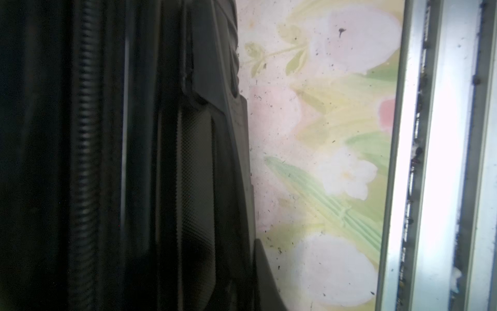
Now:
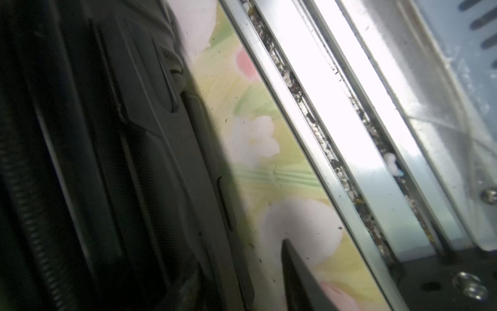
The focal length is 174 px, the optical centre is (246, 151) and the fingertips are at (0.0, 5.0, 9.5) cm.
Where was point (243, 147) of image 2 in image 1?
[333, 173]
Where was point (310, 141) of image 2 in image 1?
[397, 211]
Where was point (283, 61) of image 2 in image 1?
[418, 134]
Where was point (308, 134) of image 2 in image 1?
[401, 204]
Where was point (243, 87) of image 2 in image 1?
[370, 128]
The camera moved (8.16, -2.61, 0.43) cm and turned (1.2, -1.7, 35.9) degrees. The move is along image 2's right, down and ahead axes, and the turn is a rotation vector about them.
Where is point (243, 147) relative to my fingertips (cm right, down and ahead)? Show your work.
In image 1: (333, 173)
Lens distortion: small
With the camera's turn undone = (333, 173) rotated by (-1.2, 1.7, -35.9) degrees = (337, 119)
Parallax in x = 337 − 243 = 94 px
Pixels from centre = 337 − 246 = 91 px
Depth = (focal length × move right − pixels from centre × move ahead) / parallax = (174 × 8.16 − 91 × 0.43) / 94 = (1419.84 − 39.13) / 94 = 1380.71 / 94 = 14.7 cm
Right of the camera = (x − centre x) × depth / focal length = (243 − 246) × 14.7 / 174 = -0.3 cm
Down from the camera = (y − centre y) × depth / focal length = (147 − 151) × 14.7 / 174 = -0.3 cm
Offset = (right, down, depth) − fingertips = (-0.3, -0.3, 14.7) − (0.0, 5.0, 9.5) = (-0.3, -5.3, 5.2) cm
If I closed now, would that point be between the fingertips? no
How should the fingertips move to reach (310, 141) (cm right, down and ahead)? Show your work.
In image 1: (397, 211)
Lens distortion: small
With the camera's turn undone = (397, 211) rotated by (-1.2, 1.7, -35.9) degrees = (414, 112)
Parallax in x = 414 − 310 = 104 px
Pixels from centre = 414 − 246 = 168 px
Depth = (focal length × move right − pixels from centre × move ahead) / parallax = (174 × 8.16 − 168 × 0.43) / 104 = (1419.84 − 72.24) / 104 = 1347.6 / 104 = 13.0 cm
Right of the camera = (x − centre x) × depth / focal length = (310 − 246) × 13.0 / 174 = 4.8 cm
Down from the camera = (y − centre y) × depth / focal length = (141 − 151) × 13.0 / 174 = -0.7 cm
Offset = (right, down, depth) − fingertips = (4.8, -0.7, 13.0) − (0.0, 5.0, 9.5) = (4.8, -5.7, 3.5) cm
If I closed now, would that point be between the fingertips? no
